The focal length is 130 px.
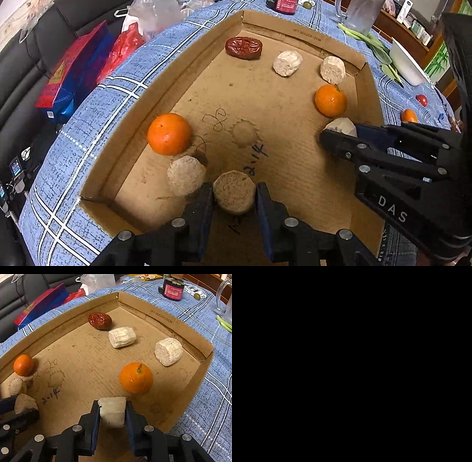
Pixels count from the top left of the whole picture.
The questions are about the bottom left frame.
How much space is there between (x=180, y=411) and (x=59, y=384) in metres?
0.141

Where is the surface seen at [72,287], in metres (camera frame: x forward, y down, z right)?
(0.781, -0.621, -0.326)

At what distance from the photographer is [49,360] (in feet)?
0.551

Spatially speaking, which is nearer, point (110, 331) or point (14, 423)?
point (14, 423)

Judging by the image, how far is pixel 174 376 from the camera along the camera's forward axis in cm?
15.4

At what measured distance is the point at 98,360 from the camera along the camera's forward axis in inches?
6.51

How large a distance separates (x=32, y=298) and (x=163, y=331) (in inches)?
37.79

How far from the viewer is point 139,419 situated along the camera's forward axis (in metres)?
0.089

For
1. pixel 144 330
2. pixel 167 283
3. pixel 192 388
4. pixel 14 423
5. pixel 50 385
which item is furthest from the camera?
pixel 167 283

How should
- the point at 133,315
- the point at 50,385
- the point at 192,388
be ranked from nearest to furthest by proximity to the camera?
the point at 192,388, the point at 50,385, the point at 133,315

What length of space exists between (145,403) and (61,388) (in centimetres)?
10.2

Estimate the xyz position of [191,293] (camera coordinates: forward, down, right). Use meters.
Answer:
(0.321, -0.261, 0.267)

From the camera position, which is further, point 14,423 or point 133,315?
point 133,315

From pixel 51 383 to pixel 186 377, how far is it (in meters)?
0.181

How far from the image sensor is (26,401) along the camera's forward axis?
111 mm

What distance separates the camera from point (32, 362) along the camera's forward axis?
152 mm

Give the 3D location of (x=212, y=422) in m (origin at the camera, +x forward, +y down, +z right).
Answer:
(0.119, 0.071, 0.131)

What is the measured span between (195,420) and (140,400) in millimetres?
78

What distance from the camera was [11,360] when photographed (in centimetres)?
14.8

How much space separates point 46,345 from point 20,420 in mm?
131

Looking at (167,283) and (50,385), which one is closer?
(50,385)

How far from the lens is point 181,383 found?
0.149 meters

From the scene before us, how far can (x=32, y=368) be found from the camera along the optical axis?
153 millimetres
